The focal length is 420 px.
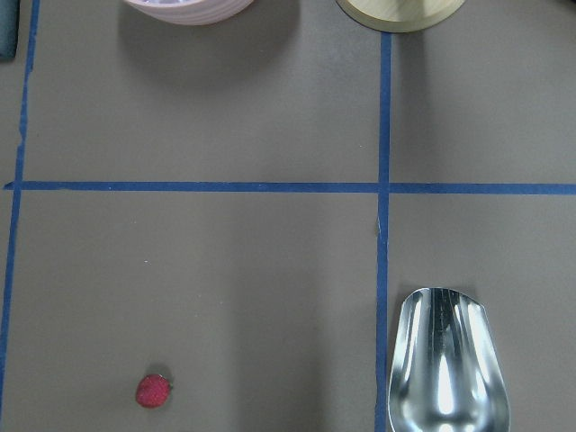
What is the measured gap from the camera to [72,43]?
1.541 feet

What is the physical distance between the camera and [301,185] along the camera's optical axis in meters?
0.416

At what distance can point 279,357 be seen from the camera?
404 mm

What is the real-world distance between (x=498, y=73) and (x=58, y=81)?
1.529 ft

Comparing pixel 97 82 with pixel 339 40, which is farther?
pixel 97 82

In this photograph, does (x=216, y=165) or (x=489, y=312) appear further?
(x=216, y=165)

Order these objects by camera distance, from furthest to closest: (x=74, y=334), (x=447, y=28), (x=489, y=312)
(x=74, y=334) > (x=447, y=28) > (x=489, y=312)

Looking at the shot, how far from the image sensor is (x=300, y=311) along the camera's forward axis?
405 millimetres

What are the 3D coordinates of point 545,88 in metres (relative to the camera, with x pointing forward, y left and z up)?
(0.390, -0.241, 0.118)

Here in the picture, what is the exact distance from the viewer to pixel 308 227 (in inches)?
16.20

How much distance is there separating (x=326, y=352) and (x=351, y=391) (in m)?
0.043

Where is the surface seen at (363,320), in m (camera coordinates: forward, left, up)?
(0.396, -0.070, -0.101)

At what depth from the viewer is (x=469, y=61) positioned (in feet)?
1.321

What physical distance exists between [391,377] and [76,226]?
35.5 cm

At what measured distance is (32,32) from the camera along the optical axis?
47.9 centimetres

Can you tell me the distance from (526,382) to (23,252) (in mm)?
522

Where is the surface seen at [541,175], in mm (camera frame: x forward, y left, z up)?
(384, -233, 37)

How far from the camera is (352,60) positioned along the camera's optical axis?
16.52 inches

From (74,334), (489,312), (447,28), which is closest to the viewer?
(489,312)

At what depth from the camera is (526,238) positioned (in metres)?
0.381

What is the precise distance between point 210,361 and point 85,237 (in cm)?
18.8

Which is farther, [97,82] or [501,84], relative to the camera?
[97,82]

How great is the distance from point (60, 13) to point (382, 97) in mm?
377
